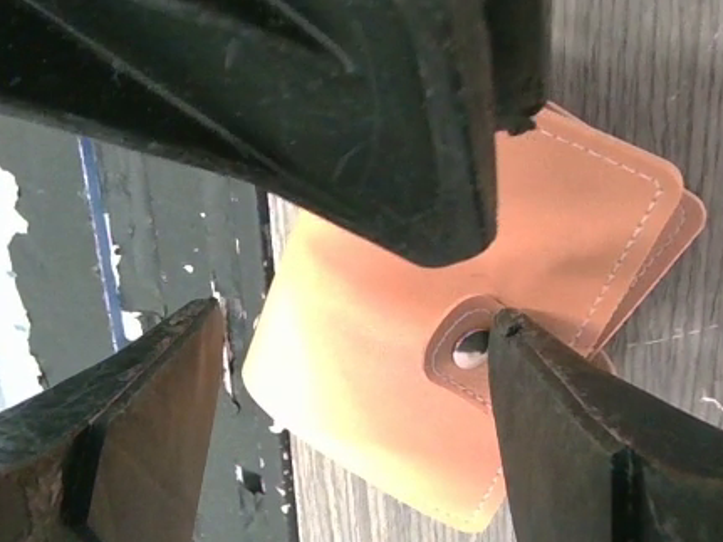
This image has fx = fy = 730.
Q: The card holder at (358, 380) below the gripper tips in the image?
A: yes
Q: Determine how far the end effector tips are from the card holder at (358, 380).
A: about 1.8 cm
